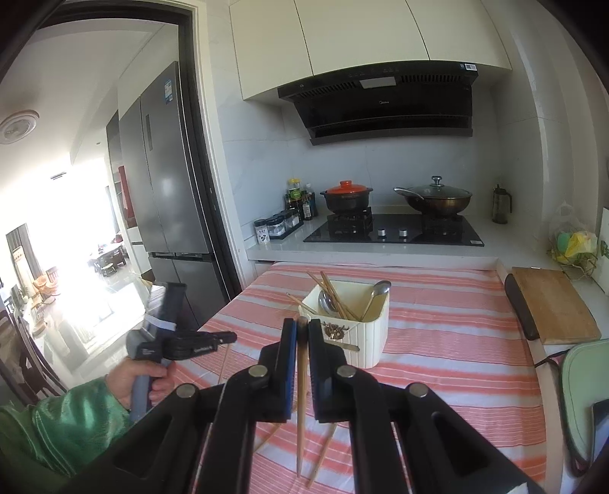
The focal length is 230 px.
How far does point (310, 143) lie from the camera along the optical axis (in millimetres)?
1290

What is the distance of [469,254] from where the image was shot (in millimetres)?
650

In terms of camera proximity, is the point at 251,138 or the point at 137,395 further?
the point at 251,138

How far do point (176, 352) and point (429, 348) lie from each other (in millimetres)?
470

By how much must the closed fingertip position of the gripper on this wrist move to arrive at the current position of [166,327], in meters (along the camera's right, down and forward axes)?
(-0.169, 0.045, 0.123)

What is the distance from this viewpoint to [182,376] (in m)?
0.47

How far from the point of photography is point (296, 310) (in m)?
0.66

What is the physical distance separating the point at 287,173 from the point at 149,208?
36.11 inches

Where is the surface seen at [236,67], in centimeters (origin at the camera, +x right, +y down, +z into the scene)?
(-32.7, -100.4, 85.5)

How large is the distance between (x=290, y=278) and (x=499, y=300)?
2.319 ft

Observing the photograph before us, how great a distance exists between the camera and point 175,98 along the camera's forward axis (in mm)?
797

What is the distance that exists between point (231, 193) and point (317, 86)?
0.61 metres

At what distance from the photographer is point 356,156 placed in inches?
47.64

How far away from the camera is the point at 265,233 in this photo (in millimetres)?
1065

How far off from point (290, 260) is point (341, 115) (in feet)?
2.54

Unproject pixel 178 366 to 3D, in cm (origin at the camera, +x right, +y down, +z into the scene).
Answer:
(-31.2, 26.5, 49.8)

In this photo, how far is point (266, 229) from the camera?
106.4 cm

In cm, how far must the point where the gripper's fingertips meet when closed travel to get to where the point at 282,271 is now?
78.1

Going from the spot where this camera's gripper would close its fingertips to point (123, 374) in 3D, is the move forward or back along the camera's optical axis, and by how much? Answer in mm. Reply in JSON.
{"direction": "forward", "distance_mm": 84}

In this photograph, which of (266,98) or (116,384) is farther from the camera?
(266,98)

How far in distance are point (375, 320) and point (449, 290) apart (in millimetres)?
379

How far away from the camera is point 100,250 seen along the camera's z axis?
13.301 ft

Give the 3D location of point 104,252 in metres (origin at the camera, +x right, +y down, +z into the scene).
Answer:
(-4.649, -0.236, 4.101)

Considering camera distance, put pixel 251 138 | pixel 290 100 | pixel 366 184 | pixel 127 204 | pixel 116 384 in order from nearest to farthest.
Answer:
pixel 116 384, pixel 290 100, pixel 251 138, pixel 366 184, pixel 127 204

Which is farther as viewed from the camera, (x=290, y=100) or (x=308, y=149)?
(x=308, y=149)

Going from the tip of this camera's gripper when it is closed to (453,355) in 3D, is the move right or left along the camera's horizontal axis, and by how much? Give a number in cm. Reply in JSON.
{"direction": "right", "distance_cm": 32.0}

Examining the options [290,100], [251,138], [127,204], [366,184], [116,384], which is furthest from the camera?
[127,204]
